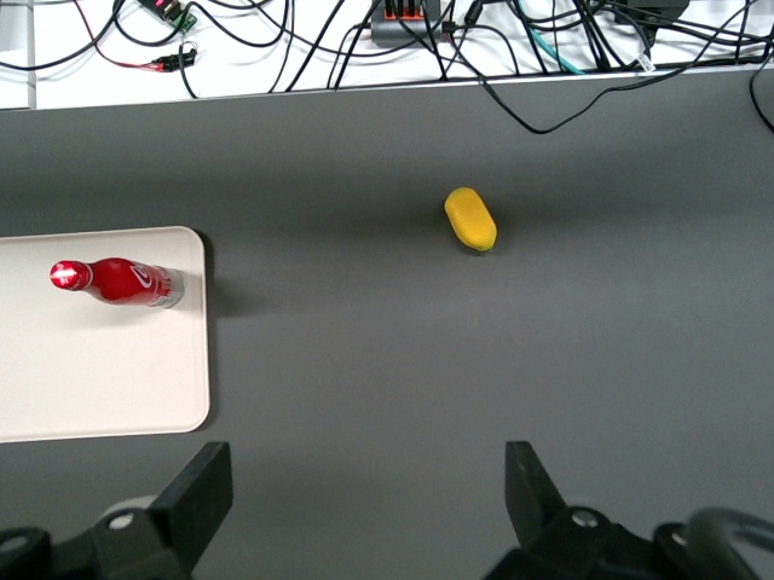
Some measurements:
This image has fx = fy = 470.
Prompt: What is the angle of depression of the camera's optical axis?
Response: approximately 86 degrees

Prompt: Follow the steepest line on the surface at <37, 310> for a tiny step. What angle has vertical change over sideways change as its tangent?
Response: approximately 0 degrees

